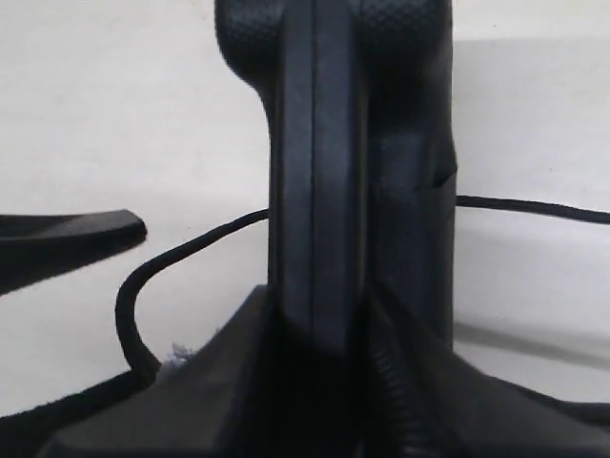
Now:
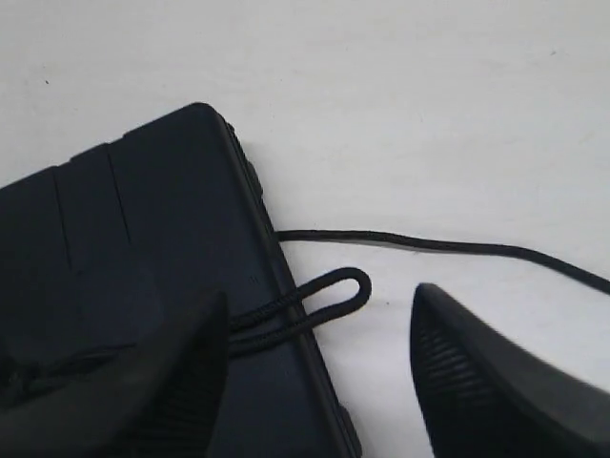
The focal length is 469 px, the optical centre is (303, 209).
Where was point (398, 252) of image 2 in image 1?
out of view
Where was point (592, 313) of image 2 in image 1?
out of view
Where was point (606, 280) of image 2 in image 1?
out of view
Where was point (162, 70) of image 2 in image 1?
out of view
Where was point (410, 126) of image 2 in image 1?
out of view
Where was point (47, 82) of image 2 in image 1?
out of view
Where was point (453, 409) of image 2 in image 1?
on the gripper
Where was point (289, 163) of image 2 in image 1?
[517, 90]
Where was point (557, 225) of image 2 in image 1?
out of view
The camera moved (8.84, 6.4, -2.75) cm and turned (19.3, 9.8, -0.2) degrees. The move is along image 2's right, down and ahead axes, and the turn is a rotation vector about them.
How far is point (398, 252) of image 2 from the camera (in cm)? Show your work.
In image 1: out of view, so can't triangulate
Depth ≈ 30.4 cm
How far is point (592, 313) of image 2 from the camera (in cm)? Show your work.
In image 1: out of view, so can't triangulate
Depth ≈ 27.2 cm
